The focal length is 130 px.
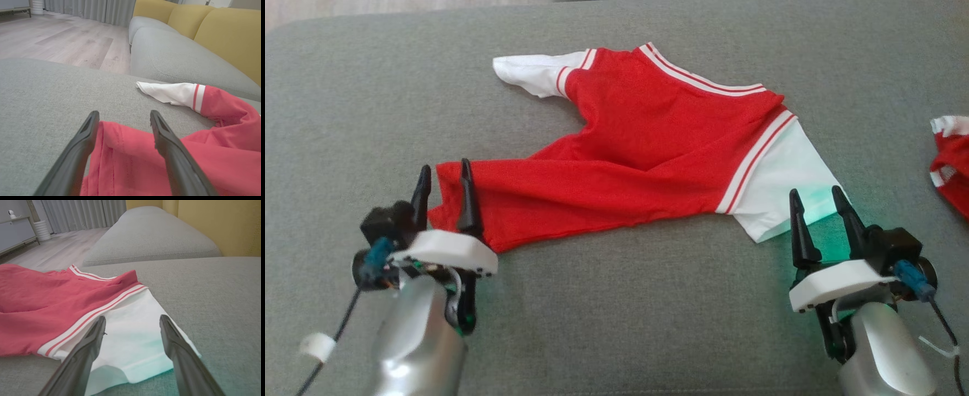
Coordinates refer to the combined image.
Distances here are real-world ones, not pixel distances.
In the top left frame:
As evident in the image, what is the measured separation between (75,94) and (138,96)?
0.112 meters

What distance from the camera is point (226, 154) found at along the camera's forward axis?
0.139 meters

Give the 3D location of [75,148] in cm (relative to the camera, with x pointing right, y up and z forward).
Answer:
(-3.0, -2.8, 6.9)

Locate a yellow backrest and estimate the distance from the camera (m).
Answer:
[248, 41], 0.795 m

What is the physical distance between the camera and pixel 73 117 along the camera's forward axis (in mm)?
175

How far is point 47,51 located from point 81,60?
34.5 cm

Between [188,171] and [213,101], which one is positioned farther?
[213,101]

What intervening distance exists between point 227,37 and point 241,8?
59.9cm

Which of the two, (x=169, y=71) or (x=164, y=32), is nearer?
(x=169, y=71)

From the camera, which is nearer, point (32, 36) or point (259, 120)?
point (259, 120)

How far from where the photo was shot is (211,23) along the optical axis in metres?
1.211

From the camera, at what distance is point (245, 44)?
32.10 inches

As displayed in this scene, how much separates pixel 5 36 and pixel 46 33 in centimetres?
43.3

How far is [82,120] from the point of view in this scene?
0.576ft

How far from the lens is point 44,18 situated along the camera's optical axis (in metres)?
2.342

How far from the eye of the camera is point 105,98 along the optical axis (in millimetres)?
224

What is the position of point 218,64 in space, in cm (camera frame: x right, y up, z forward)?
(43.1, 16.3, 67.1)

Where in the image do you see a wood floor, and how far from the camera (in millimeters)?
(31, 35), 1492 millimeters

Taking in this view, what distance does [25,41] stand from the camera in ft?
4.321
